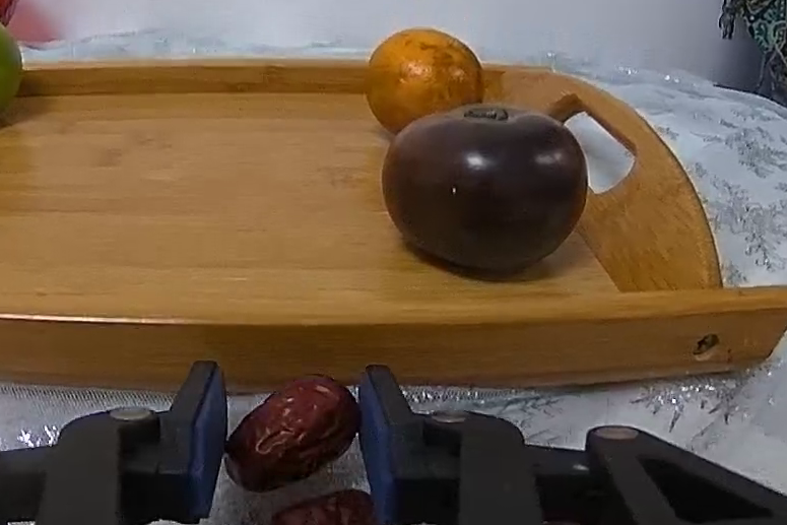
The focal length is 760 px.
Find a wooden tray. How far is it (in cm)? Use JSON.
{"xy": [146, 220], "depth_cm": 26.5}
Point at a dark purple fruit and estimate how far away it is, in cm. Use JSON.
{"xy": [484, 188], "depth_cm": 21.2}
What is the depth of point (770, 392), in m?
0.184
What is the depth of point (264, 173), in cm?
30.5
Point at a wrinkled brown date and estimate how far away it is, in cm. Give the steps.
Position in the image: (304, 427)
Edges: (234, 478), (350, 391)
Size in the image = √((350 − 234)² + (478 − 391)²) = 145 px
Physical size ≈ 2.7 cm
Depth = focal length × physical size / size in the image = 760 × 2.7 / 145 = 14.2 cm
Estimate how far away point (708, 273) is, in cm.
19.4
